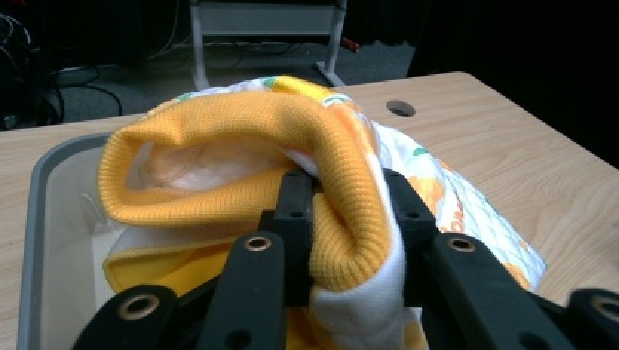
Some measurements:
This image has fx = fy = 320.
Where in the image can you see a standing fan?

I can't see the standing fan here.

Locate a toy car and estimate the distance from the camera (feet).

I don't see any toy car in this image.

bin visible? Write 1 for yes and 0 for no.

1

